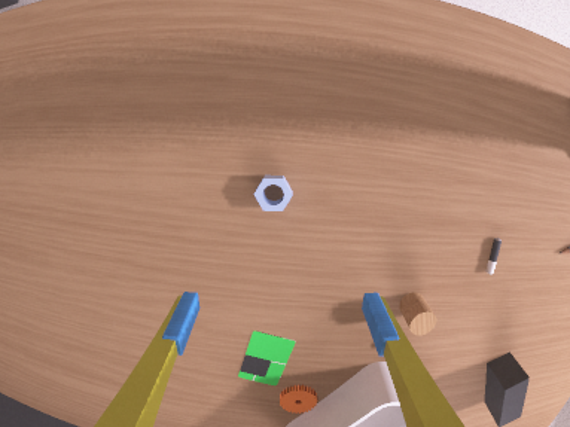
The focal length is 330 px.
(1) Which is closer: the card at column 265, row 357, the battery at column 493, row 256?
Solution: battery
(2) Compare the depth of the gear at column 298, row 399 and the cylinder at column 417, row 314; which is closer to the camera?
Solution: cylinder
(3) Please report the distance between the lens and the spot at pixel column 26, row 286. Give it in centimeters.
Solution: 37.9
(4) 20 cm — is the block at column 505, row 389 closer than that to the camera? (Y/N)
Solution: N
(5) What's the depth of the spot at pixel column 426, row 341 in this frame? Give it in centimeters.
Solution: 38.8
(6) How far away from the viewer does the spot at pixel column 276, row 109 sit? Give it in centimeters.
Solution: 30.8
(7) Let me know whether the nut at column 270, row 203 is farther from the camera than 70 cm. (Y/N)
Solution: N
